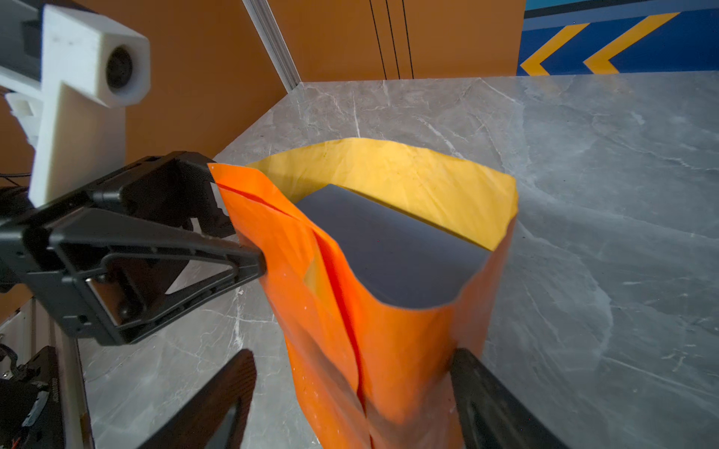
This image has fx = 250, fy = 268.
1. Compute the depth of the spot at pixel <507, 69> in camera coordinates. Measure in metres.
About 0.45 m
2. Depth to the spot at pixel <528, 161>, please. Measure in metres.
About 0.31 m
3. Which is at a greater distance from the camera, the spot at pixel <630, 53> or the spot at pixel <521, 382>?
The spot at pixel <630, 53>
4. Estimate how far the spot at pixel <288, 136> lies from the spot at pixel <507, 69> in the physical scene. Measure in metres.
About 0.45 m
